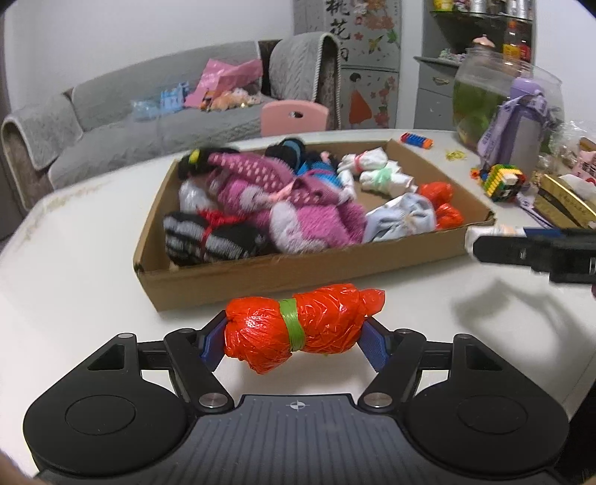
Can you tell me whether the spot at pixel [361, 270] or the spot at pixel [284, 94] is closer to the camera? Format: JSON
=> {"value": "spot at pixel [361, 270]"}
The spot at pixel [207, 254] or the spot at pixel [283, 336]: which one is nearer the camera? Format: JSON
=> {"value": "spot at pixel [283, 336]"}
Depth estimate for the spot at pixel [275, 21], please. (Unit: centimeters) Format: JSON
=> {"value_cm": 129.5}
